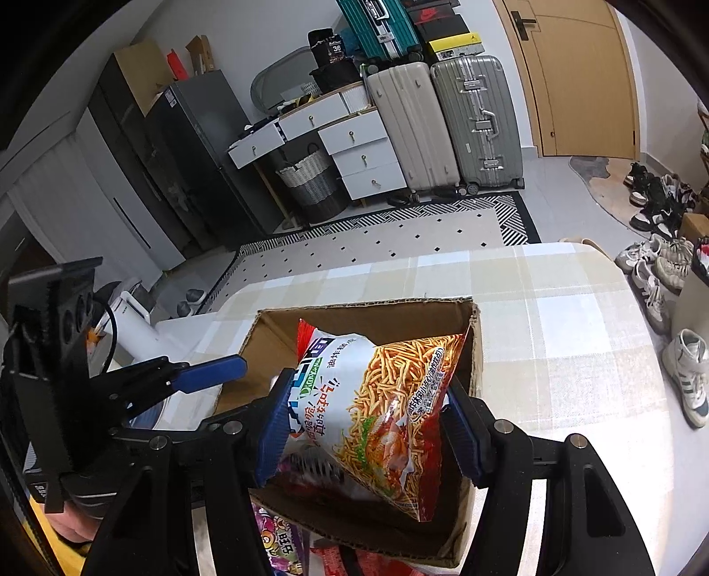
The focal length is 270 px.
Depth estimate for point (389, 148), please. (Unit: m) Around 1.43 m.
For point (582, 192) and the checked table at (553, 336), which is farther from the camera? That's point (582, 192).
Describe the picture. A black gripper with blue pads holds a snack bag over an open cardboard box on a table, with suitcases, a white desk and shoes in the room behind.
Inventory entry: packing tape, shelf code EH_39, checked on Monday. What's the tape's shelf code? EH_39
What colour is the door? The door is light brown.
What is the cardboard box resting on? It is on a table with a pale checked cover.
